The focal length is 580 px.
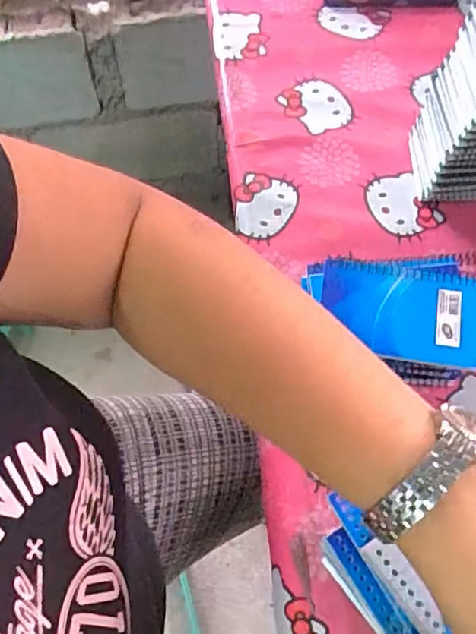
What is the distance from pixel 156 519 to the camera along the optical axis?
0.533 m

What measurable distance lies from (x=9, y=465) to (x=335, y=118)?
573 millimetres

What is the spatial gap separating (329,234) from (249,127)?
0.538ft

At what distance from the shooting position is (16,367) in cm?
26.2

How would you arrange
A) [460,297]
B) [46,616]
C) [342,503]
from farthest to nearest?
[460,297] > [342,503] > [46,616]

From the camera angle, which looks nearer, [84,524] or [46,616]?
[46,616]

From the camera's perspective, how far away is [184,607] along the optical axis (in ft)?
3.460

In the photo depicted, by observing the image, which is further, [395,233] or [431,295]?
[395,233]

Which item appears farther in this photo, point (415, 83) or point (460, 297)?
point (415, 83)

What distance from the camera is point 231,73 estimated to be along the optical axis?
2.301ft

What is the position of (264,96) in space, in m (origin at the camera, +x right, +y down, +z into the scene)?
(0.030, -0.258, 0.692)

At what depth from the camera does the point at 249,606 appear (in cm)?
110.1

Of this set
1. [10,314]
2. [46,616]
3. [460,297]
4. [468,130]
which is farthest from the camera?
[468,130]

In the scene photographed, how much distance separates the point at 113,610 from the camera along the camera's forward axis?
0.270 m

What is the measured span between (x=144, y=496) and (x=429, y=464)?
35.5 cm

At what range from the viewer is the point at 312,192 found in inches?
25.34

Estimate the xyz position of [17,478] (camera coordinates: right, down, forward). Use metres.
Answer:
(-0.094, 0.069, 0.240)

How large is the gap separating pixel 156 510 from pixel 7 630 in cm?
31.7

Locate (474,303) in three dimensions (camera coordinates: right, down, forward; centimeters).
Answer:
(19.9, -1.1, 49.4)

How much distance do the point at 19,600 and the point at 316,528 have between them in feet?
1.061

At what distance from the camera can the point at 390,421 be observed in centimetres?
23.8

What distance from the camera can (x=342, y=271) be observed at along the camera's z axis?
50.7 cm

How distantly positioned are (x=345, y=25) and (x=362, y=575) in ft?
2.131
